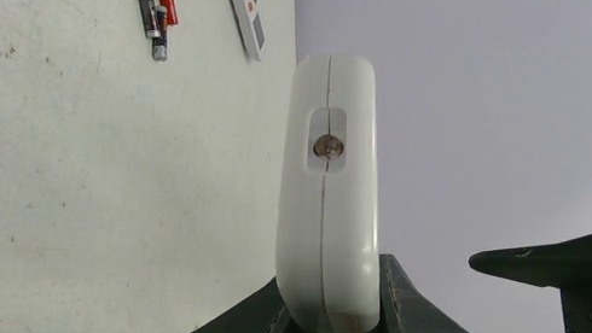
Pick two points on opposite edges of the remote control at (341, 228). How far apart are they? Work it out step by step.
Real size ~ 1.7 cm
Endpoints: (277, 230), (378, 228)
Size in pixels = sqrt((378 - 277)**2 + (230 - 228)**2) = 101 px
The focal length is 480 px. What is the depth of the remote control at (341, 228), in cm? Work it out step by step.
Depth = focal length * real size / size in pixels = 480 * 1.7 / 101 = 8.1 cm
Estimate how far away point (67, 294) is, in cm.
26.1
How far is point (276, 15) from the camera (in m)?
0.758
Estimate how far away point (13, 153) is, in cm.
23.1
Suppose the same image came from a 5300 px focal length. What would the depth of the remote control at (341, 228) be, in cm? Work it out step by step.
Depth = focal length * real size / size in pixels = 5300 * 1.7 / 101 = 89.2 cm
